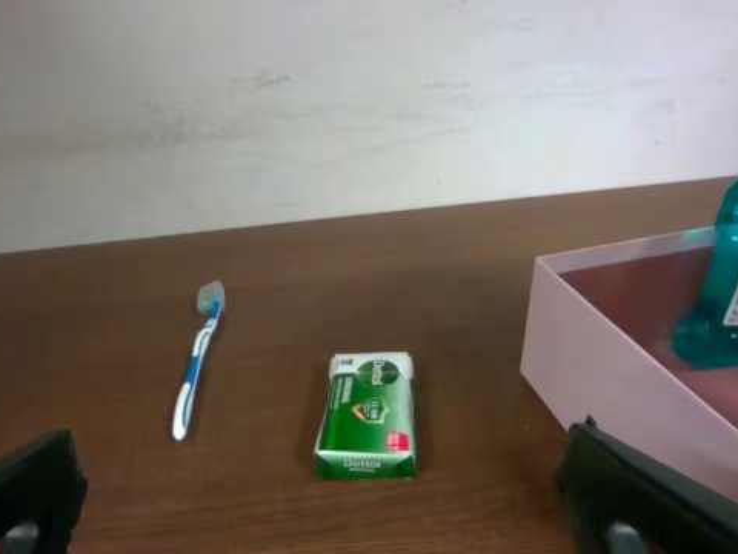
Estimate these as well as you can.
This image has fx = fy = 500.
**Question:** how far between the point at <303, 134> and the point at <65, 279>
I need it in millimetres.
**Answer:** approximately 314 millimetres

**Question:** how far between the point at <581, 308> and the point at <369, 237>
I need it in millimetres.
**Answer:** approximately 316 millimetres

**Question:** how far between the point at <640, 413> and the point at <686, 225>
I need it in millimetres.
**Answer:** approximately 383 millimetres

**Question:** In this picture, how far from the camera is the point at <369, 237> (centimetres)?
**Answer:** approximately 57 centimetres

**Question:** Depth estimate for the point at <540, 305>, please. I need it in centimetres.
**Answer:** approximately 33 centimetres

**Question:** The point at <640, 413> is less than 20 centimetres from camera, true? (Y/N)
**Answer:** N

